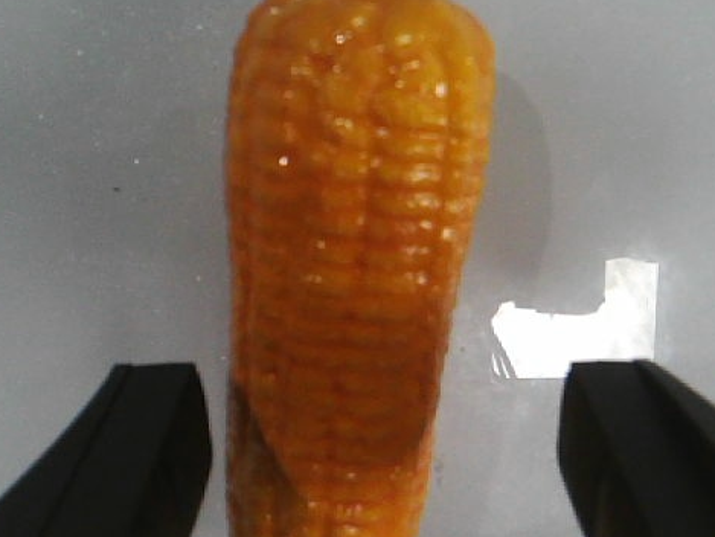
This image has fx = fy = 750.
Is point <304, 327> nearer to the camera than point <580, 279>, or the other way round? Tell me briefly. Point <304, 327> is closest.
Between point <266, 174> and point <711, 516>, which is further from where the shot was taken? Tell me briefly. Farther: point <266, 174>
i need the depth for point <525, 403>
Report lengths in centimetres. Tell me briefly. The depth is 16.8 cm.
